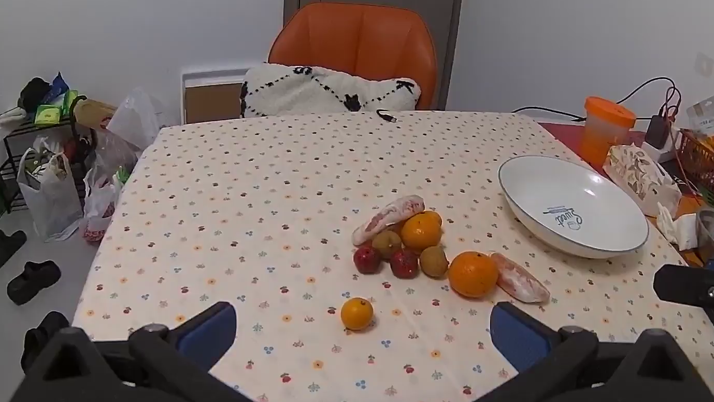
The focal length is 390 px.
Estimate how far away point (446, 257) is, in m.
0.34
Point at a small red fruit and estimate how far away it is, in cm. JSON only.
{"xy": [404, 261], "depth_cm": 33.8}
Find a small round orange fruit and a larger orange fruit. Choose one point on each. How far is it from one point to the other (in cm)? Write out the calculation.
Small round orange fruit: at (356, 313), depth: about 28.5 cm
Larger orange fruit: at (473, 273), depth: about 31.7 cm
Difference in the image plane: about 10.2 cm
Depth difference = 31.7 - 28.5 = 3.2 cm
Distance = sqrt(difference in the image plane^2 + depth difference^2) = sqrt(10.2^2 + 3.2^2) = 10.7 cm
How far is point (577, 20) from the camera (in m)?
1.06
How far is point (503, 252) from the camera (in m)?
0.39
